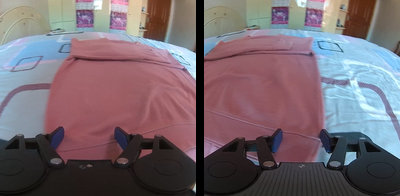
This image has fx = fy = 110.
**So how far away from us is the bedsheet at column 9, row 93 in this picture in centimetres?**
Looking through the camera, the bedsheet at column 9, row 93 is about 20.3 centimetres away.

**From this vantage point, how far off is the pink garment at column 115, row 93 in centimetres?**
The range from the camera to the pink garment at column 115, row 93 is 21.2 centimetres.

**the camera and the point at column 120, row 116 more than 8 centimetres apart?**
yep

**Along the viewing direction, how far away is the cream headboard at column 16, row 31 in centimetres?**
From the viewpoint of this photo, the cream headboard at column 16, row 31 is 86.8 centimetres away.

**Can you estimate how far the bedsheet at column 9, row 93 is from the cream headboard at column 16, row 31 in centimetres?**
Straight-line distance, the cream headboard at column 16, row 31 to the bedsheet at column 9, row 93: 125.0 centimetres.

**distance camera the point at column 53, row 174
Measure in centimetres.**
From the viewpoint of this photo, the point at column 53, row 174 is 4.5 centimetres away.

